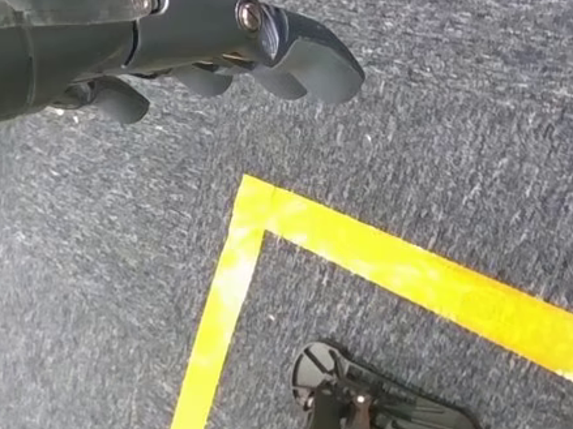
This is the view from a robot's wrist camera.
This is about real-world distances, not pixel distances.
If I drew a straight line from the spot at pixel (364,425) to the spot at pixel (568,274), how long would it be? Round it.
It's about 19 cm.
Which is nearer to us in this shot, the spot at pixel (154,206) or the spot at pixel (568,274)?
The spot at pixel (568,274) is closer to the camera.
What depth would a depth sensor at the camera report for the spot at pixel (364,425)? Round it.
Close to 45 cm.
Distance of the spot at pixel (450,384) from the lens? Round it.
About 46 cm.
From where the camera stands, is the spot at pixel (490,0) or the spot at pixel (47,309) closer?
It's the spot at pixel (490,0).
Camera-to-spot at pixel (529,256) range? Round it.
The spot at pixel (529,256) sits about 44 cm away.
